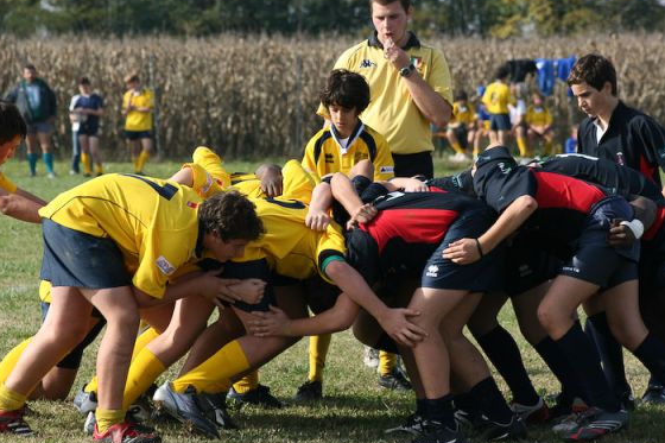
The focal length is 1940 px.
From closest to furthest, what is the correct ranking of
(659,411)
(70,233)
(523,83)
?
(70,233) → (659,411) → (523,83)

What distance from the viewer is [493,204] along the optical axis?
932 cm

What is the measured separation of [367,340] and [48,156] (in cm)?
2435

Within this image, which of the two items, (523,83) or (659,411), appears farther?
(523,83)

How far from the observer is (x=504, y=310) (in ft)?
50.7

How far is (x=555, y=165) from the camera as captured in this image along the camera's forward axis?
32.5 feet

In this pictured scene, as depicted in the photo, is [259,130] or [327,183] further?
[259,130]

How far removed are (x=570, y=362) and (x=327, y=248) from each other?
1327 millimetres

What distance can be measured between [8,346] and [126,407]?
3451mm

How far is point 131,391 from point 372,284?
4.26 feet

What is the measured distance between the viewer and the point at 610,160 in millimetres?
10773

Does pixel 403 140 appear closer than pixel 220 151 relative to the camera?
Yes

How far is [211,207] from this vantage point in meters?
8.90

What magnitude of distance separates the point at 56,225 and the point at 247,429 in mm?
1556

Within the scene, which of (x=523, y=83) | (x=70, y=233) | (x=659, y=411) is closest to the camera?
(x=70, y=233)

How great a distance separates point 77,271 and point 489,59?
3779cm

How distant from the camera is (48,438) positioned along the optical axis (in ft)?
30.3

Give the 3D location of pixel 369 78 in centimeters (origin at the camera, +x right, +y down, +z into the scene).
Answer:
(23, -88, 1192)

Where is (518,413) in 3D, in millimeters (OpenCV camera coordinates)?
(971, 1006, 10119)

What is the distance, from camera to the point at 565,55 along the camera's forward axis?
47.5 metres

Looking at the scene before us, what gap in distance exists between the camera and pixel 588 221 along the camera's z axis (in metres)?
9.38

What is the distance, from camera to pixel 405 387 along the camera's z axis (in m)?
11.6

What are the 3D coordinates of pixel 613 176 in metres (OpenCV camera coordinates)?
(1.45, -0.23, 9.97)
